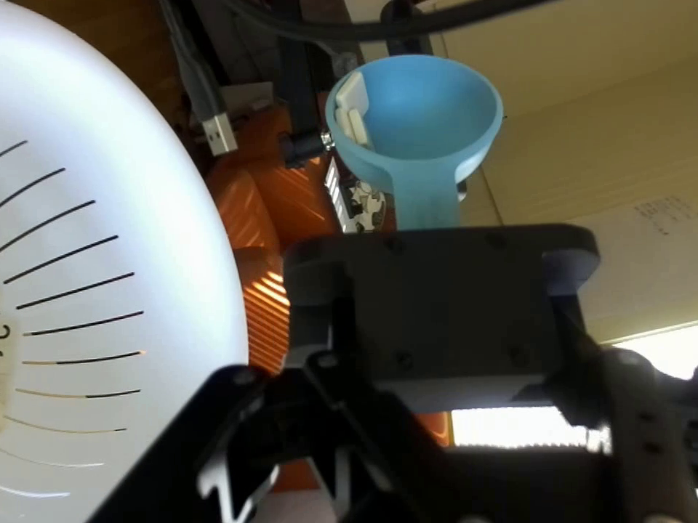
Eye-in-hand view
The nearer to the camera, of the blue spoon at 431,123 and the colander at 190,219, is the blue spoon.
The range from the camera to the spot at pixel 523,194 is 2.15 m.
Between the spot at pixel 638,48 and the spot at pixel 145,333, the one that lies farther from the camera is the spot at pixel 638,48.
From the look of it, the spot at pixel 624,42 is 2.46 m from the camera.
Straight-line distance, the blue spoon at 431,123 to the spot at pixel 145,333: 0.25 m.
Looking through the camera, the spot at pixel 82,322 is about 0.36 m away.
The distance from the camera to the spot at pixel 686,290 is 1.53 m.
